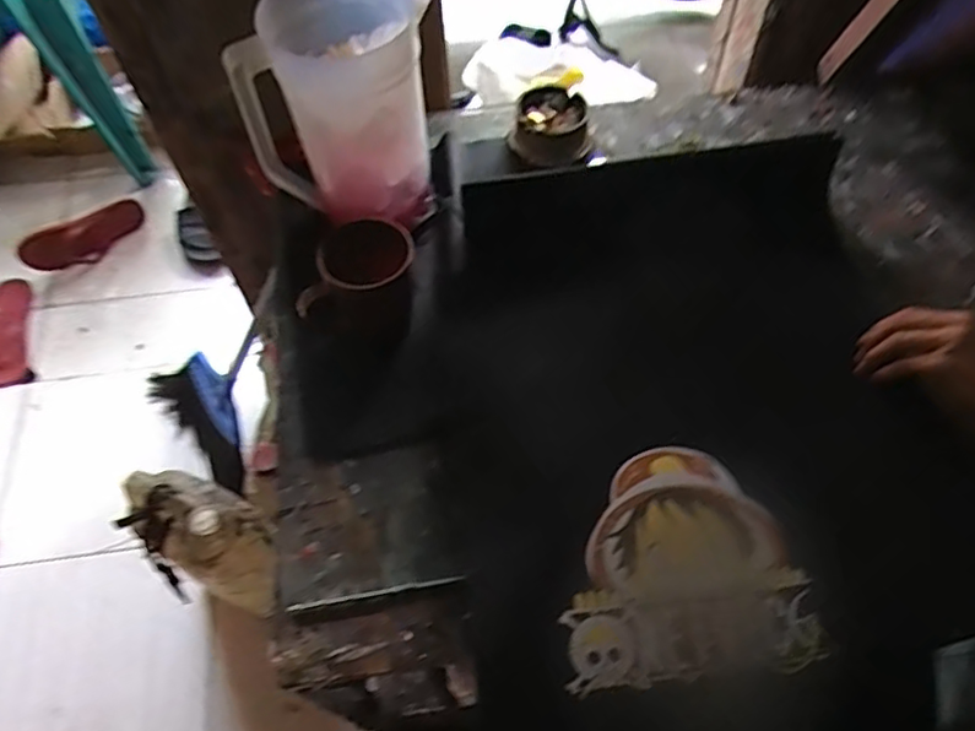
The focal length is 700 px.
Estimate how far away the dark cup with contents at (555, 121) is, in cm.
80.1
